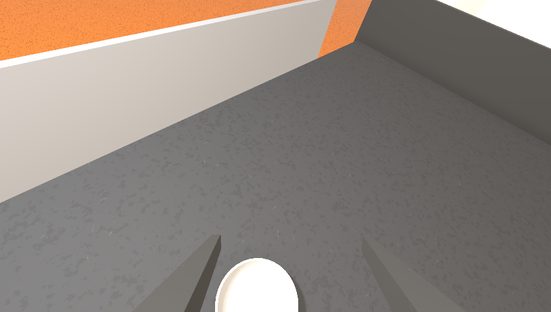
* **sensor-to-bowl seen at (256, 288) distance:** 13.0 inches
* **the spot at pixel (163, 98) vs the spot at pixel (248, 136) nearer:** The spot at pixel (248, 136)
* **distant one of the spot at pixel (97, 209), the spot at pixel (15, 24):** The spot at pixel (15, 24)
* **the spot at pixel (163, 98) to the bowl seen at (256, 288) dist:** 20.7 inches
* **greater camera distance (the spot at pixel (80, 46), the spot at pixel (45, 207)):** The spot at pixel (80, 46)
